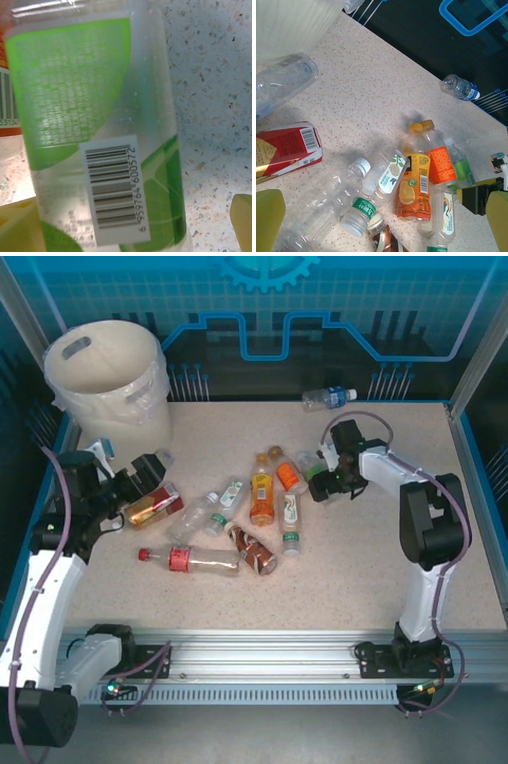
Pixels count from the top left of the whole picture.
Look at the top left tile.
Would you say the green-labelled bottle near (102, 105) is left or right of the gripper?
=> left
